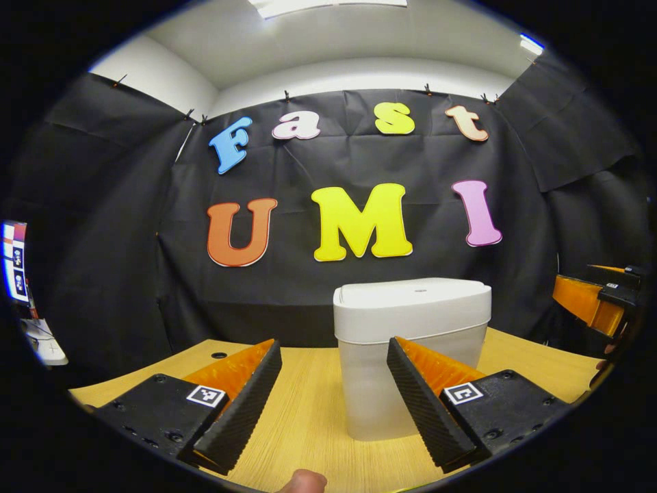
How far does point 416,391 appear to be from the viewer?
7.8 cm

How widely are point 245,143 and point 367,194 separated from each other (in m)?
0.621

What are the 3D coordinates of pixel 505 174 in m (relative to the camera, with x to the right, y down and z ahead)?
(0.719, -0.347, 0.628)

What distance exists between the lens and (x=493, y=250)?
25.11 inches

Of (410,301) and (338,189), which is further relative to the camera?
(338,189)

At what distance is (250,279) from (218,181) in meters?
0.505

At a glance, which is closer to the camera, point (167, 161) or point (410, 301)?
point (410, 301)

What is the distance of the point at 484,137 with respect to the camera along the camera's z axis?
0.683m

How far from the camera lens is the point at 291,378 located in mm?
428

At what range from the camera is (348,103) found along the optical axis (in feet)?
2.755

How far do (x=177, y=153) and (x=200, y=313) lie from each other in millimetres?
852

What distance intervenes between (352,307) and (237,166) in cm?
88.2

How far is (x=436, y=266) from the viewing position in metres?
0.670

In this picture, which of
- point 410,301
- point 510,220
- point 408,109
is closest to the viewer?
point 410,301

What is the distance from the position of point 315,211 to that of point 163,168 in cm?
75.5

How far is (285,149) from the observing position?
0.823 meters

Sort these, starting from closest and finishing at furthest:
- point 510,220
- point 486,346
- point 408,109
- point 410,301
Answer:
point 410,301, point 486,346, point 510,220, point 408,109

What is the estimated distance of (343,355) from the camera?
0.199m

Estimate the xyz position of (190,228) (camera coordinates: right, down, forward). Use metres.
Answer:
(-0.550, -0.086, 0.743)

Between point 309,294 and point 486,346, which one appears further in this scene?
point 309,294

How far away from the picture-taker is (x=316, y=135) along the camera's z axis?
2.693ft

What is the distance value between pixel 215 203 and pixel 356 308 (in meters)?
0.819

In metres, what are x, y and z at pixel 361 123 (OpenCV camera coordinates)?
(0.135, -0.612, 0.808)
